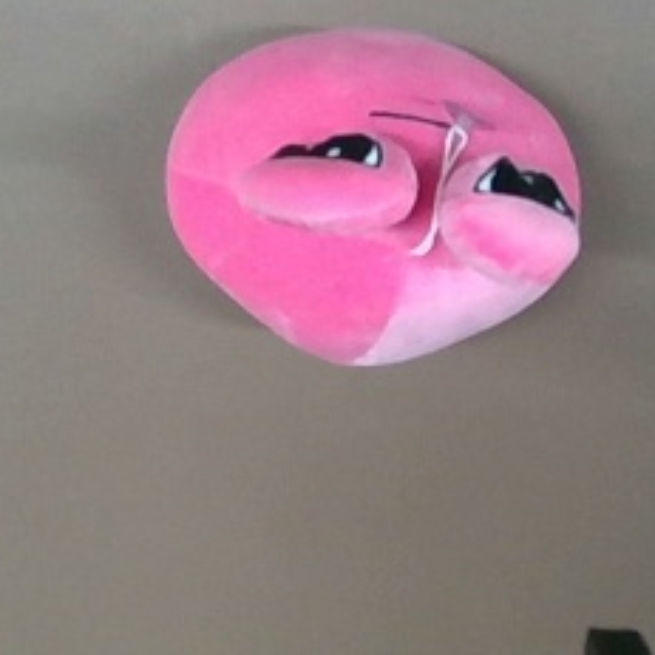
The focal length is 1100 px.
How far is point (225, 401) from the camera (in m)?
0.601
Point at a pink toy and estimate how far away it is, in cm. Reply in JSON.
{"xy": [372, 185], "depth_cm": 37.8}
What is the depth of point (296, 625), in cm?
63.9
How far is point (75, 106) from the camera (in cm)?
55.9
